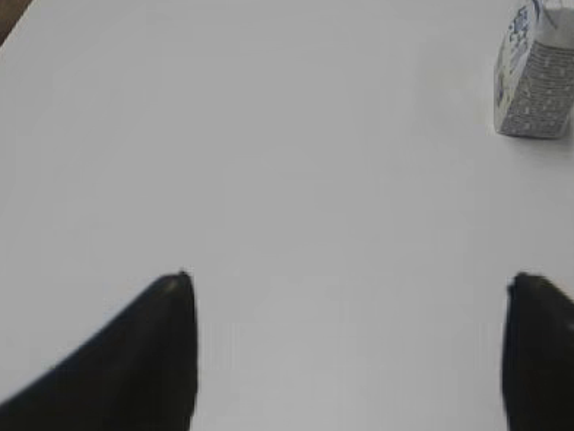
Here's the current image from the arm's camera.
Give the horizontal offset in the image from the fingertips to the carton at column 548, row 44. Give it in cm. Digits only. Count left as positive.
-11.0
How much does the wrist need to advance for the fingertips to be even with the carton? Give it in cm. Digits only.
28.2
